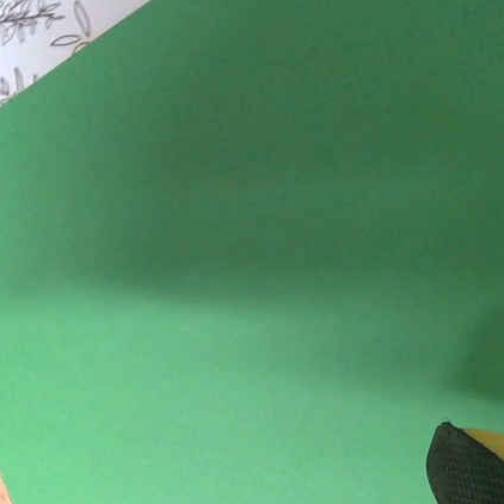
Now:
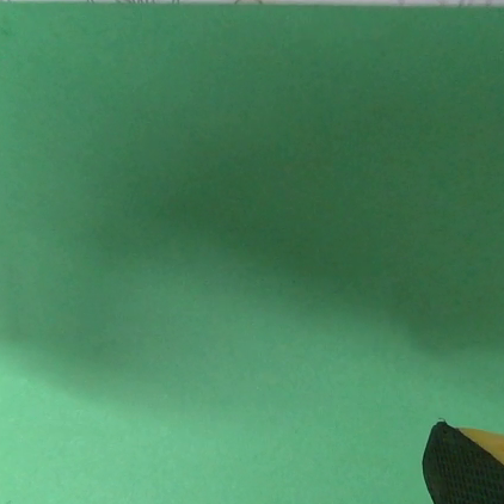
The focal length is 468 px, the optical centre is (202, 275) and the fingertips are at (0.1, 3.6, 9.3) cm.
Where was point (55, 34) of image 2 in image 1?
out of view
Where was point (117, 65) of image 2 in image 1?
[22, 146]
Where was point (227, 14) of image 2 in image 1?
[71, 65]
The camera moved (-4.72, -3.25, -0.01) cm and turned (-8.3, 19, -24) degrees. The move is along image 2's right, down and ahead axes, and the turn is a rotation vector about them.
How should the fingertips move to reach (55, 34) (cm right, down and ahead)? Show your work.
In image 1: out of view, so can't triangulate
Depth: about 10.2 cm
Right of the camera = (x - centre x) * depth / focal length = (55 - 202) * 10.2 / 468 = -3.2 cm
Down from the camera = (y - centre y) * depth / focal length = (34 - 275) * 10.2 / 468 = -5.3 cm
Offset = (right, down, depth) - fingertips = (-3.2, -5.3, 10.2) - (0.1, 3.6, 9.3) = (-3.3, -8.9, 0.9) cm
If I closed now, would that point be between the fingertips? no
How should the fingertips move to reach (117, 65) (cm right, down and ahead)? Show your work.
In image 1: (22, 146)
Lens distortion: small
With the camera's turn undone = (22, 146) rotated by (8.3, -19, 24) degrees = (-97, -82)
Shift in x = -97 - 117 = -214 px
Pixels from centre = -97 - 202 = -299 px
Depth = (focal length * move right - pixels from centre * move ahead) / shift = (468 * (-4.72) - (-299) * (-0.01)) / (-214) = (-2208.96 - 2.99) / (-214) = -2211.95 / (-214) = 10.3 cm
Right of the camera = (x - centre x) * depth / focal length = (117 - 202) * 10.3 / 468 = -1.9 cm
Down from the camera = (y - centre y) * depth / focal length = (65 - 275) * 10.3 / 468 = -4.6 cm
Offset = (right, down, depth) - fingertips = (-1.9, -4.6, 10.3) - (0.1, 3.6, 9.3) = (-2.0, -8.2, 1.0) cm
If I closed now, would that point be between the fingertips? no
